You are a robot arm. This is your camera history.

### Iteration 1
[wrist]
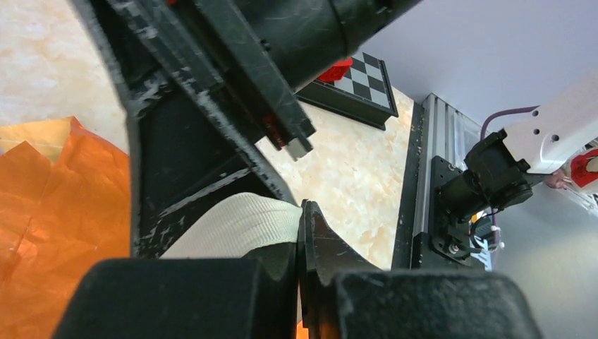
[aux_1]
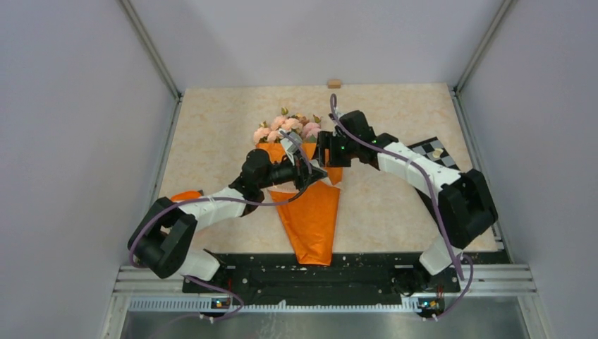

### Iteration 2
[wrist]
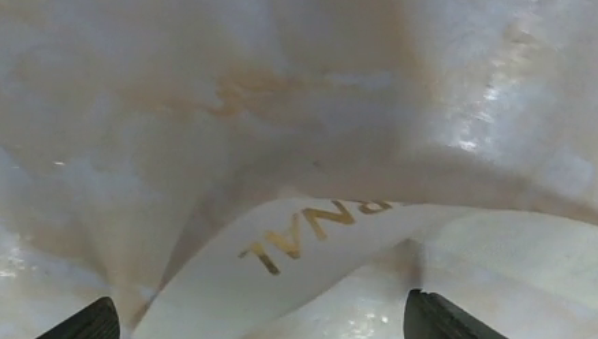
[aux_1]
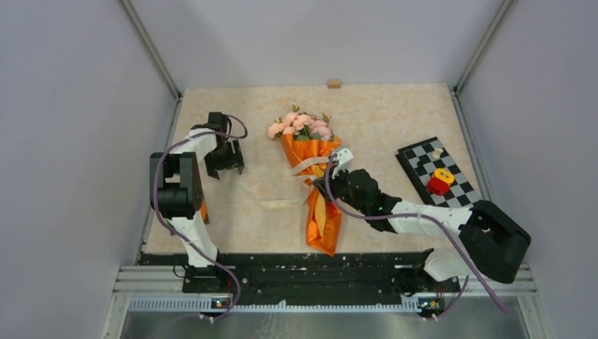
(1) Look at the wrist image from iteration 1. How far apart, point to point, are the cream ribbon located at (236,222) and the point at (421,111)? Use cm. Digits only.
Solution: 64.9
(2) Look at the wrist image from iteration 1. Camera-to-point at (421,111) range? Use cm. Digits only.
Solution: 67.0
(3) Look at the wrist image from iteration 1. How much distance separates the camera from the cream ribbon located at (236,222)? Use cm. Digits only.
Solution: 10.3
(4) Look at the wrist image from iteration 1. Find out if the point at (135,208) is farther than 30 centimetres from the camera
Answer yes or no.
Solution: No.
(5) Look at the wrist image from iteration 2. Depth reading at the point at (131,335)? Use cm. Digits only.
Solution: 16.0
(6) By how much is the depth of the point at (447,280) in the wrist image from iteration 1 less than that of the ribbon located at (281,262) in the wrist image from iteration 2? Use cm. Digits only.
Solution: 11.5
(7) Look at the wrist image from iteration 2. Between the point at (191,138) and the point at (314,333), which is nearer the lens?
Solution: point at (191,138)
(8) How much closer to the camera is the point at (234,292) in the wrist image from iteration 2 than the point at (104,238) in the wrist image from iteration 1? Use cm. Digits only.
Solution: 8.3
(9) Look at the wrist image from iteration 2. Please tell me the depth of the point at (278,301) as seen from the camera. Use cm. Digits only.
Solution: 15.4
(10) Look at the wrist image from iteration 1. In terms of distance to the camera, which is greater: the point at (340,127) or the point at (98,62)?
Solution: point at (340,127)
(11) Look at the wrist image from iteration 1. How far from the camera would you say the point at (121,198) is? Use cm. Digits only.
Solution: 25.7
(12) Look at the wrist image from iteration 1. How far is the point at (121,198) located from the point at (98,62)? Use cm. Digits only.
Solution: 20.6
